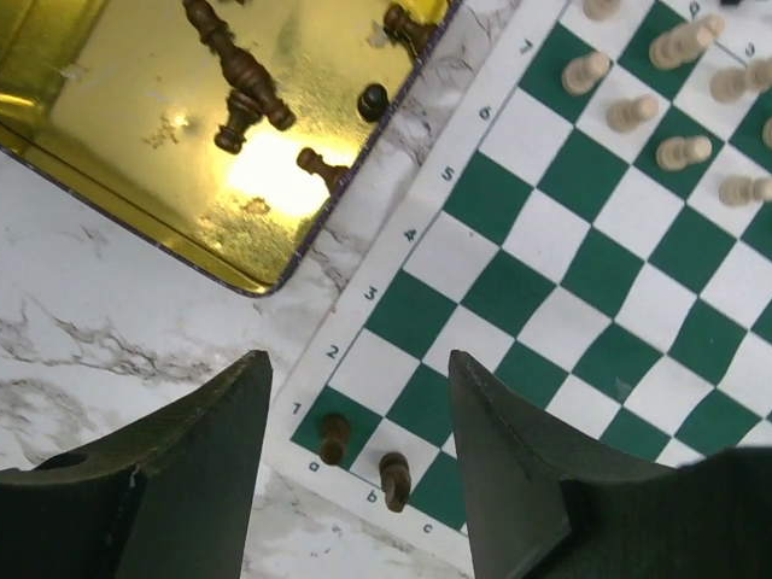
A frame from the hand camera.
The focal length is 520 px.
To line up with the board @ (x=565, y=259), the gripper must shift right.
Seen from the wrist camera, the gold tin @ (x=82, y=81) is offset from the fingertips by 0.136 m left.
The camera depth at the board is 0.277 m.
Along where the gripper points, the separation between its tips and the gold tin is 0.157 m.
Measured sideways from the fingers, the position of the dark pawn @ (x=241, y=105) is 0.057 m left.
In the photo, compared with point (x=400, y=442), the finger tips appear higher.
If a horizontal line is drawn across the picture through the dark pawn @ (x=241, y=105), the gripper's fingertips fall below it.
